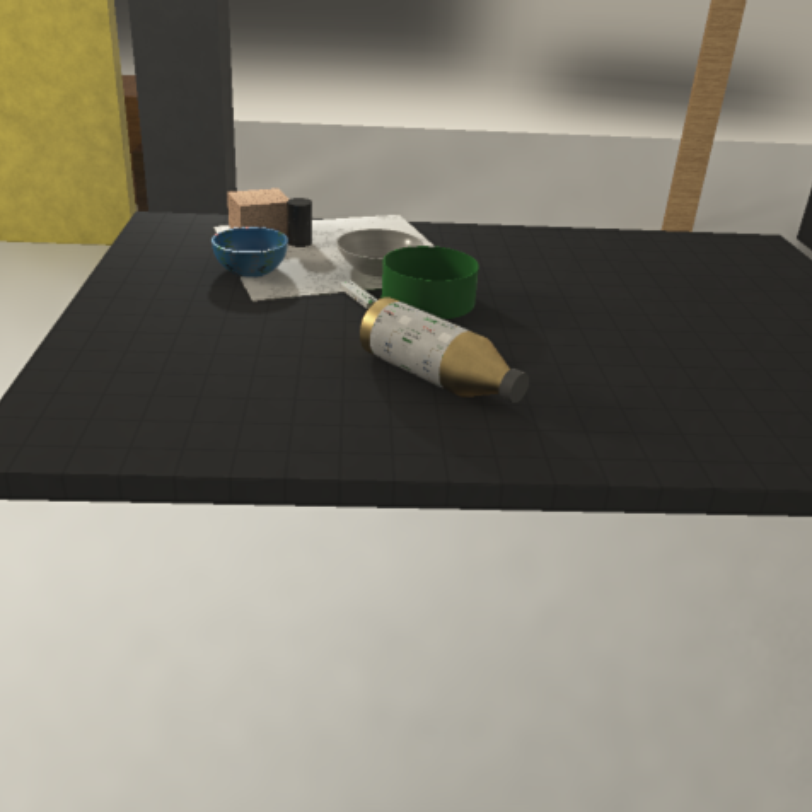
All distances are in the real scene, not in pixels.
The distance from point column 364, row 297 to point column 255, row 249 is 0.195 m.
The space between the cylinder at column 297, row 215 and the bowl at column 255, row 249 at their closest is 0.056 m.
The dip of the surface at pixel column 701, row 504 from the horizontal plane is 89 deg.
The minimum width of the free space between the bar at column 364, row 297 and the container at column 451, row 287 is 0.008 m.
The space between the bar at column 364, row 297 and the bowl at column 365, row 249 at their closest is 0.029 m.
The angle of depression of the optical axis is 30 deg.
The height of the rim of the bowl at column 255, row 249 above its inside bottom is 0.038 m.
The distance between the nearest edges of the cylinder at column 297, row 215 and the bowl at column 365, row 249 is 0.063 m.
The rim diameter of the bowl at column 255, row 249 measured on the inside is 0.091 m.
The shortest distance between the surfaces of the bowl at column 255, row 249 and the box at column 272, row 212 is 0.054 m.
